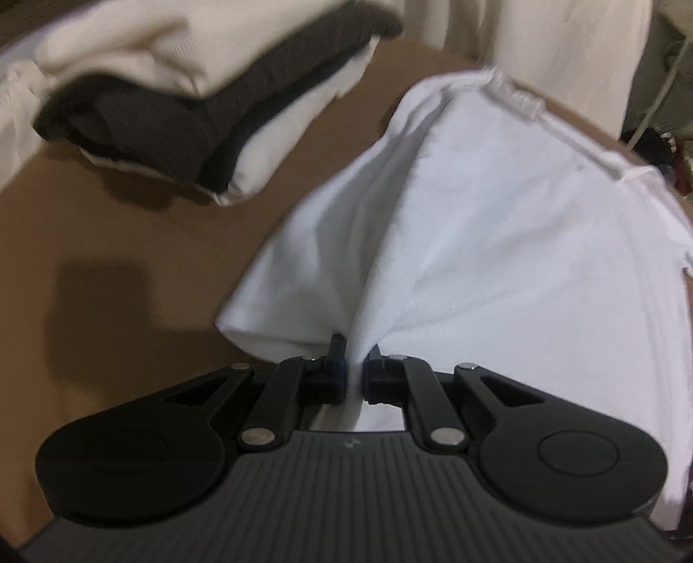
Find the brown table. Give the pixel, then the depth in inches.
(130,243), 9.3 inches
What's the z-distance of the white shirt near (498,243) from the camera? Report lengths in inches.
10.5 inches
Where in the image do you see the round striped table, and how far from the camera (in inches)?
no round striped table in view
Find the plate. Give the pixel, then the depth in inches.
not in this picture
